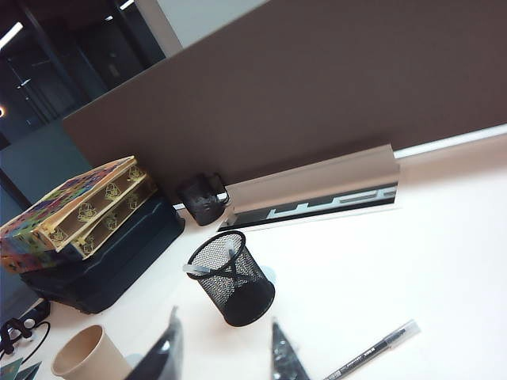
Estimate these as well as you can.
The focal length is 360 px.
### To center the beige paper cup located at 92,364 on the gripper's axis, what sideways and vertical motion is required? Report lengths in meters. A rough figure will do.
You'd move 0.19 meters to the left and 0.32 meters down.

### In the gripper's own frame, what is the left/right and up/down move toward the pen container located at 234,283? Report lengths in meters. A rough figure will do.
In the gripper frame, pointing the fingers straight at the pen container located at 234,283 calls for a shift of 0.03 meters to the left and 0.27 meters down.

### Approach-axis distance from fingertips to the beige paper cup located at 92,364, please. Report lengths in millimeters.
It's 192 millimeters.

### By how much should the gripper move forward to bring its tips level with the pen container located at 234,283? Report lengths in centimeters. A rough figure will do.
Something like 27 centimeters.

